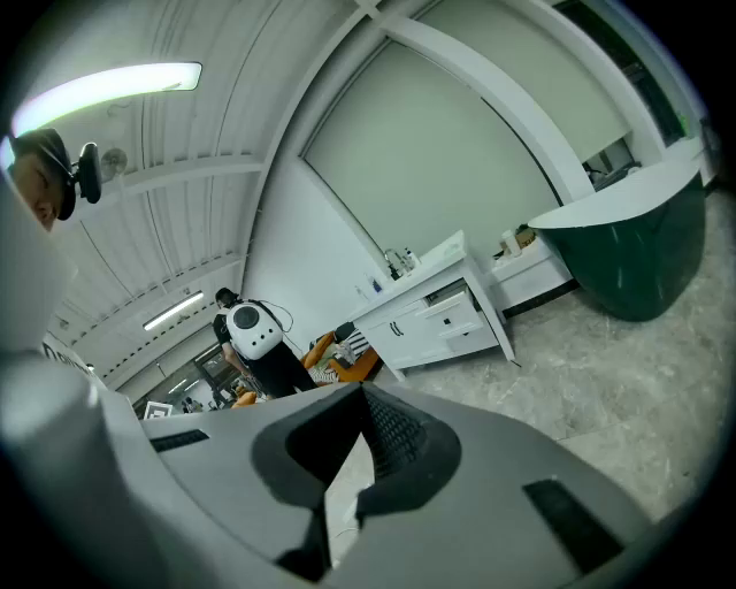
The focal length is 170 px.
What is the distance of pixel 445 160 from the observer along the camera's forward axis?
43.26 inches

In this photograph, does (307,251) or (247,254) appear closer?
(307,251)

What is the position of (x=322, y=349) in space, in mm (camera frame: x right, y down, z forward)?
(-564, 684, 2130)

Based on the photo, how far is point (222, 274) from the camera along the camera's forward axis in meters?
3.099

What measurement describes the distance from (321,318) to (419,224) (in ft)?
6.137

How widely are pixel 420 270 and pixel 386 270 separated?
1.626 ft

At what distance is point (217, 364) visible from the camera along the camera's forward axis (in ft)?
10.066

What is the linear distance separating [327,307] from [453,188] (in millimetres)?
2003

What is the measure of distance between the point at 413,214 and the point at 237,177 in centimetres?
210.9

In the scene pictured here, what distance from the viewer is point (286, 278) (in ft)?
8.508

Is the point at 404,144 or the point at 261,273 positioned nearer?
the point at 404,144

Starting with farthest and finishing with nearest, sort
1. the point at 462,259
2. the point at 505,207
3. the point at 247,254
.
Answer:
the point at 247,254 → the point at 505,207 → the point at 462,259

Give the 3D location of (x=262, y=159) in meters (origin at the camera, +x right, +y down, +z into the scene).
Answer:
(-1.162, -1.524, 1.477)

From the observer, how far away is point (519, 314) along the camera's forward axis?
3.724 ft

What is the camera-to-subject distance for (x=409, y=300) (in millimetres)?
1091

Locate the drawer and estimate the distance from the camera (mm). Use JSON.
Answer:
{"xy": [451, 300], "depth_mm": 791}

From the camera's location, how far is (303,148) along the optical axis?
1.572 meters

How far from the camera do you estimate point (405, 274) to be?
1458mm
